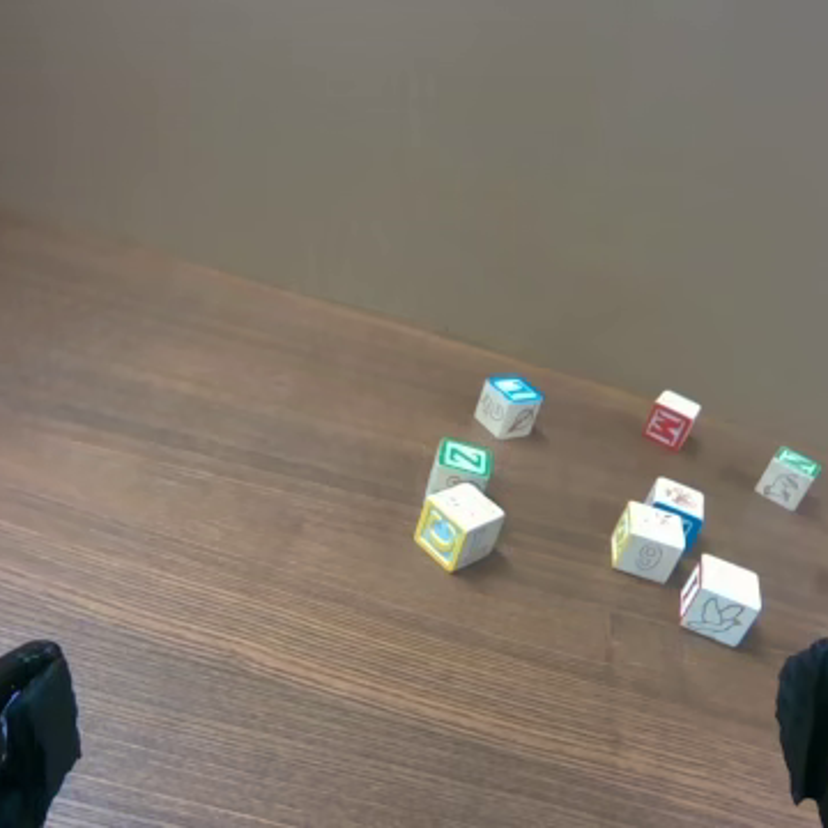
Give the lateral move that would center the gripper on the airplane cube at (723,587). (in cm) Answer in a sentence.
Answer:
The lateral move that lines the hand up with the airplane cube at (723,587) is 14.2 centimeters right.
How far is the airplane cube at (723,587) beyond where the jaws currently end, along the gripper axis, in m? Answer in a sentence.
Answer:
The along-axis distance from the fingertips to the airplane cube at (723,587) works out to 0.228 meters.
